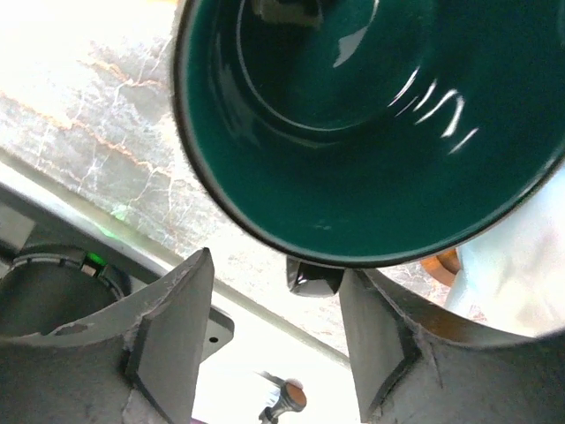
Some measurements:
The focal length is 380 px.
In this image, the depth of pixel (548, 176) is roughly 0.089 m.
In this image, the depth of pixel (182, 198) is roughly 0.197 m.
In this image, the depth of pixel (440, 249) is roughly 0.103 m.
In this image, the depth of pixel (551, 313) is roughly 0.129 m.
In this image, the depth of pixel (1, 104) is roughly 0.165 m.
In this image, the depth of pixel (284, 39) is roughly 0.146 m.
